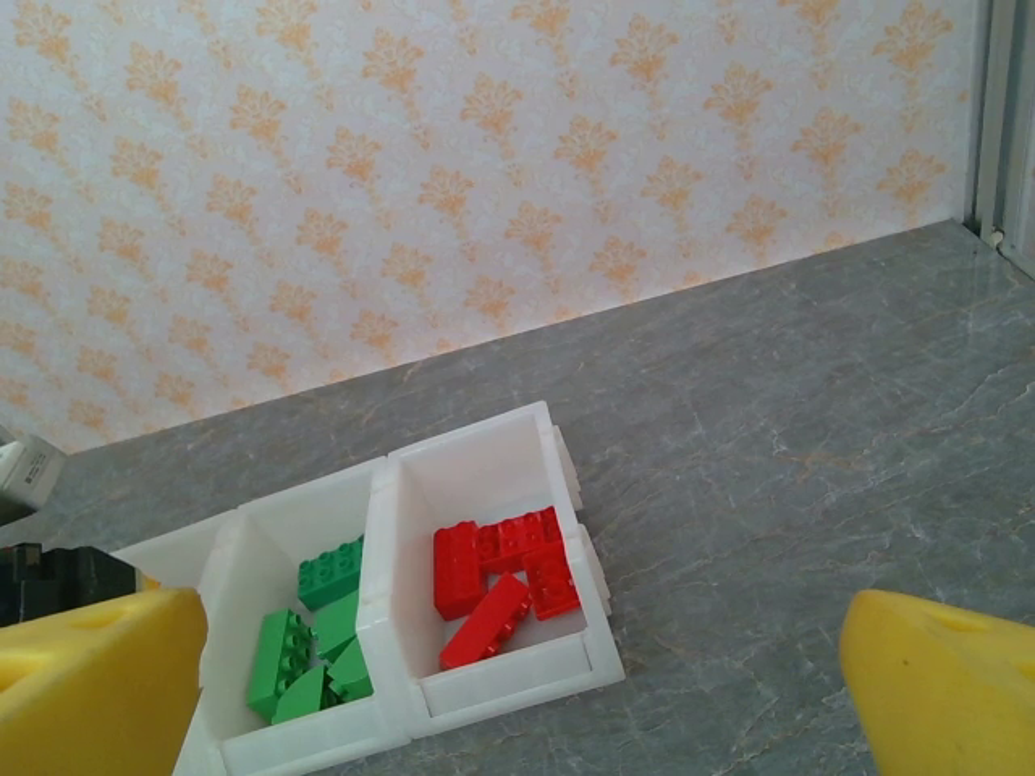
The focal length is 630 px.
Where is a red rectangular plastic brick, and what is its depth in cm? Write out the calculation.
Position in the image: (494, 621)
Endpoints: (471, 616), (502, 641)
Apparent size = √((502 − 471)² + (641 − 616)²) = 40 px
Real size ≈ 2.3 cm
Depth = focal length × real size / apparent size = 630 × 2.3 / 40 = 36.2 cm
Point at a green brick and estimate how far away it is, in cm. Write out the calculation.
Position in the image: (335, 621)
Endpoints: (331, 660), (337, 601)
Apparent size = √((337 − 331)² + (660 − 601)²) = 59 px
Real size ≈ 3.8 cm
Depth = focal length × real size / apparent size = 630 × 3.8 / 59 = 40.6 cm
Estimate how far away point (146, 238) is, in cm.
67.1
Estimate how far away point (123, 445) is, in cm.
80.1
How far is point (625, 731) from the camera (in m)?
0.331
